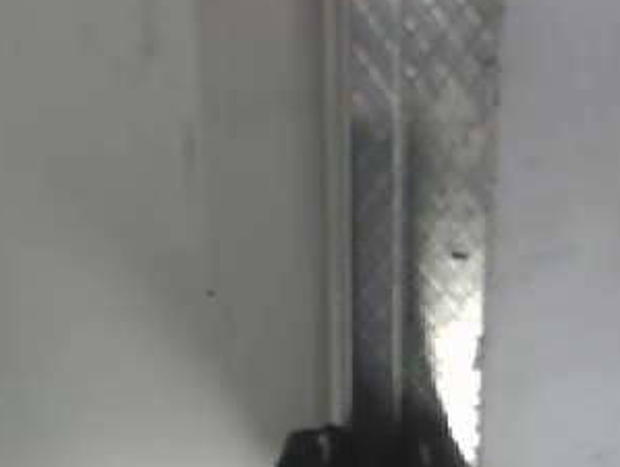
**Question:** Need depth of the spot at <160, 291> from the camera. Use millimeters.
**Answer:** 114 mm

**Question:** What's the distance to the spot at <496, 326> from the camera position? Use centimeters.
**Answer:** 11.6 cm

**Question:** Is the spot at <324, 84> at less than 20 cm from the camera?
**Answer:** Yes

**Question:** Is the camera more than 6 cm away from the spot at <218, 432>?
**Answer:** Yes

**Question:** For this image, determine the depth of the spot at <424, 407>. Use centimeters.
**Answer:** 11.6 cm

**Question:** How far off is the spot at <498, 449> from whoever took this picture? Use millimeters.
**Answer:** 122 mm

